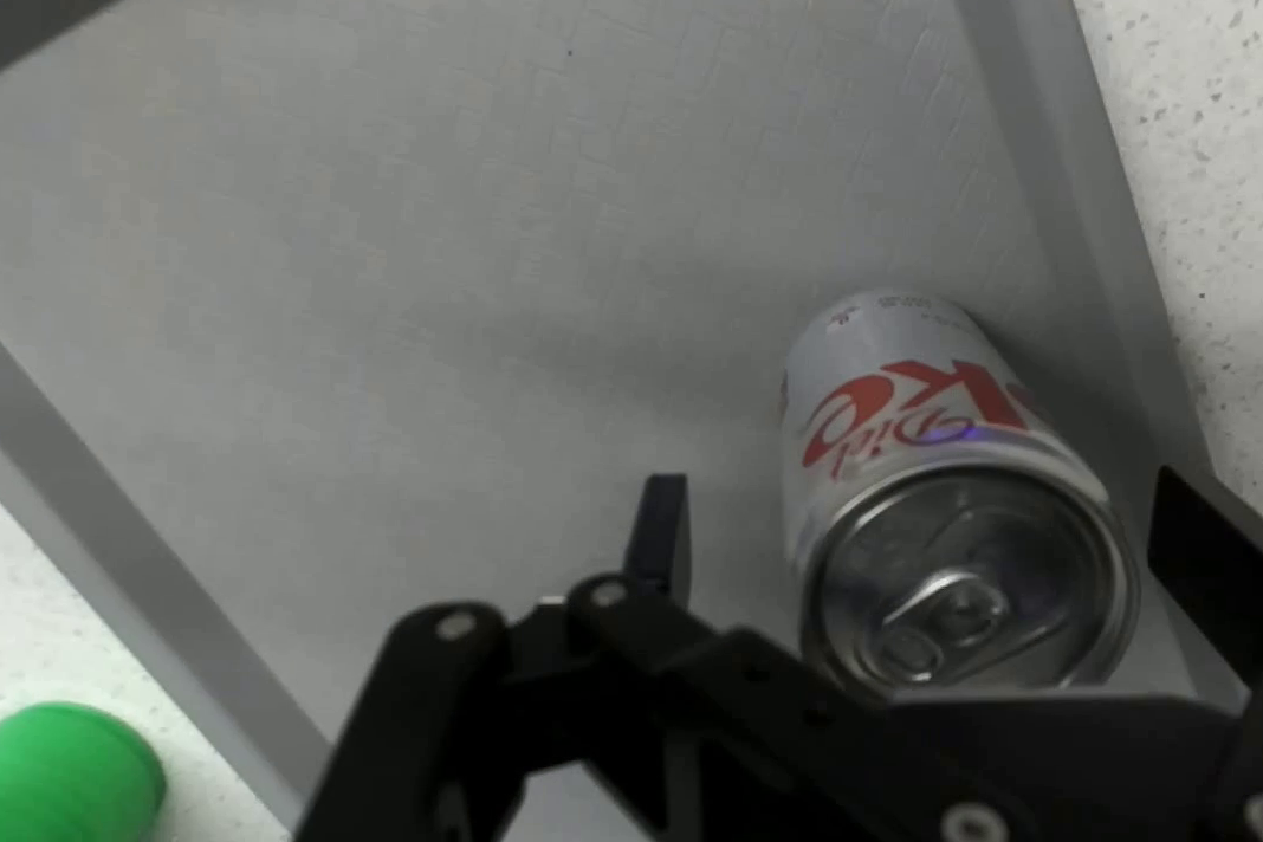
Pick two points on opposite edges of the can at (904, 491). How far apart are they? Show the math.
Physical span: about 5.1 cm
Opposite edges: (785, 499), (1099, 479)
Span in the image = sqrt((1099 - 785)^2 + (499 - 479)^2) = 315 px
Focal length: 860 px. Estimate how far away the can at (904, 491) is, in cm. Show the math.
Depth = focal length * physical span / span in the image = 860 * 5.1 / 315 = 13.9 cm
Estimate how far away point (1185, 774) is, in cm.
8.3
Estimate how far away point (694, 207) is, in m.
0.218
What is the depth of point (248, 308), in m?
0.232
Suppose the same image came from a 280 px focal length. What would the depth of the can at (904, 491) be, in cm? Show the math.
Depth = focal length * physical span / span in the image = 280 * 5.1 / 315 = 4.5 cm
